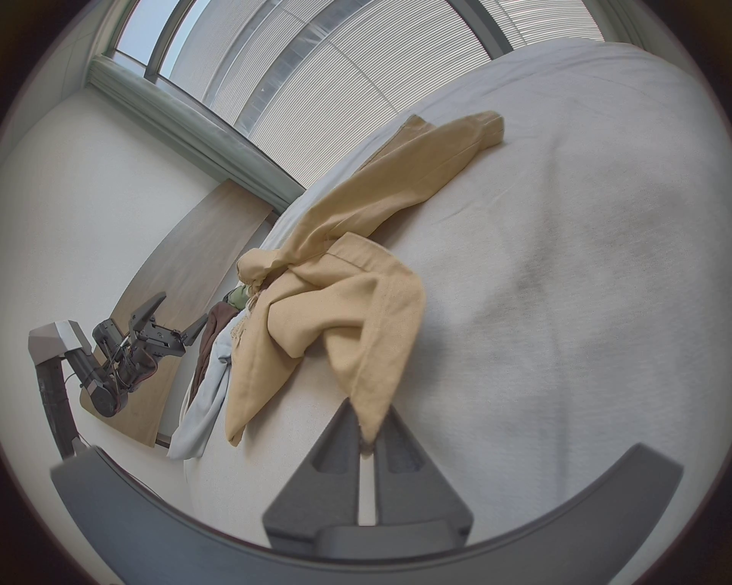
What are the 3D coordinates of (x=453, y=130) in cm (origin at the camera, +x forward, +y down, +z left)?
(12.9, -13.8, -7.4)

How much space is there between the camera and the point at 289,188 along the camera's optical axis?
114.3cm

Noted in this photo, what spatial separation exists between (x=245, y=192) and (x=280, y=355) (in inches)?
57.25

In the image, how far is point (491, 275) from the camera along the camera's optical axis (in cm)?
8.4

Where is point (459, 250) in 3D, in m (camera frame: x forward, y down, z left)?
(0.105, -0.024, -0.054)

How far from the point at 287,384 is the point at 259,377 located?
0.027m

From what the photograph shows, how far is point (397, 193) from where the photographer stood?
15.9 centimetres

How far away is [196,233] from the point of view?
2.816 feet

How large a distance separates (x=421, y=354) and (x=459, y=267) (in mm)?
51

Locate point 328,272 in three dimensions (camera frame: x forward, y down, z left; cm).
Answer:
(14.2, -1.5, 2.8)

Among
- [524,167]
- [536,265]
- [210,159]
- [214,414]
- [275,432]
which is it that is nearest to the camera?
[536,265]

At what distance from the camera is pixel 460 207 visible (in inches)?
4.76

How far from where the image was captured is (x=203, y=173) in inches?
38.85

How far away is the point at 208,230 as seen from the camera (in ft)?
2.998

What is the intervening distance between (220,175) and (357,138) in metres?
0.945

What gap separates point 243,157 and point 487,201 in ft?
4.594

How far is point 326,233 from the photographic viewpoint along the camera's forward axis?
159mm

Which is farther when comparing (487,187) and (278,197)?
(278,197)

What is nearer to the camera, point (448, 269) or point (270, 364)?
point (448, 269)

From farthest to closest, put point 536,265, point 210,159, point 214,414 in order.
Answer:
point 210,159, point 214,414, point 536,265

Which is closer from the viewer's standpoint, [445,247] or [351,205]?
[445,247]

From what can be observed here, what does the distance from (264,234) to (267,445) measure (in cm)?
134.4

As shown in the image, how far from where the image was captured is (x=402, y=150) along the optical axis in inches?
5.81
